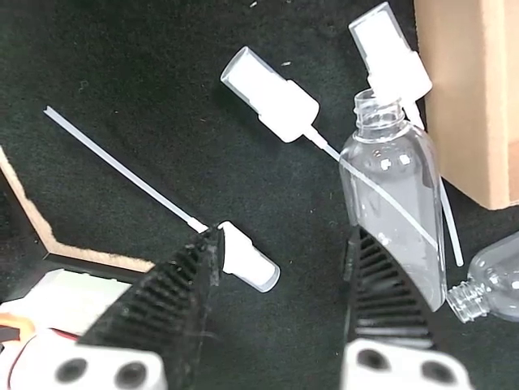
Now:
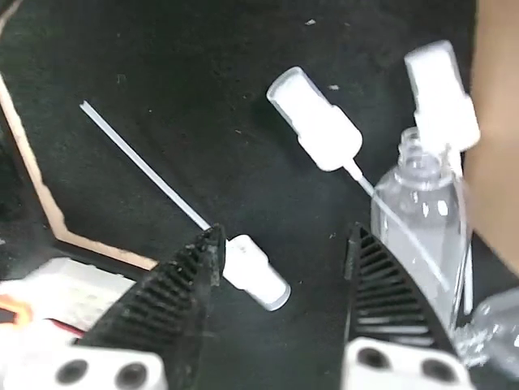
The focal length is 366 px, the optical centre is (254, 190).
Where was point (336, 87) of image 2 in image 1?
[288, 63]
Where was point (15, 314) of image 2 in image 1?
[18, 331]
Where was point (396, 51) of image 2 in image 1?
[339, 21]
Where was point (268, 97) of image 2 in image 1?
[223, 80]
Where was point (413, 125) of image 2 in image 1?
[368, 88]
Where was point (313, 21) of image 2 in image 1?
[255, 3]
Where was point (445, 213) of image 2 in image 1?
[408, 162]
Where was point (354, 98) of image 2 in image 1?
[308, 71]
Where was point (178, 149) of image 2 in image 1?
[148, 145]
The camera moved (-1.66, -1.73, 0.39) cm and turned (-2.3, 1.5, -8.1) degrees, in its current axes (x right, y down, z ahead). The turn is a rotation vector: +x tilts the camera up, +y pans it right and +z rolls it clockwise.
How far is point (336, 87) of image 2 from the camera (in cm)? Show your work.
Same point in image 1: (288, 63)
Lens distortion: small
Without the rotation = (288, 63) rotated by (2.3, -1.5, 8.1) degrees = (298, 52)
Disparity in x = 298 - 336 = -38 px
Pixels from centre = 298 - 254 = 44 px
Depth = (focal length * move right - pixels from centre * move ahead) / disparity = (366 * (-1.66) - 44 * 0.39) / (-38) = (-607.56 - 17.16) / (-38) = -624.72 / (-38) = 16.4 cm
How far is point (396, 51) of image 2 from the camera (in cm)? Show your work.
Same point in image 1: (339, 21)
Lens distortion: small
Without the rotation = (339, 21) rotated by (2.3, -1.5, 8.1) degrees = (355, 17)
Disparity in x = 355 - 396 = -41 px
Pixels from centre = 355 - 254 = 101 px
Depth = (focal length * move right - pixels from centre * move ahead) / disparity = (366 * (-1.66) - 101 * 0.39) / (-41) = (-607.56 - 39.39) / (-41) = -646.95 / (-41) = 15.8 cm
